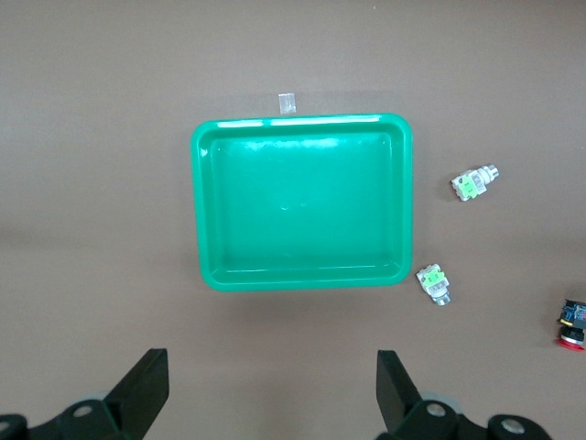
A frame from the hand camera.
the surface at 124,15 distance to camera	52.7 cm
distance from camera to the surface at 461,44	53.3 cm
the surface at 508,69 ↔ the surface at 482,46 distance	5.5 cm
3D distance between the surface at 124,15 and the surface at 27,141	25.2 cm
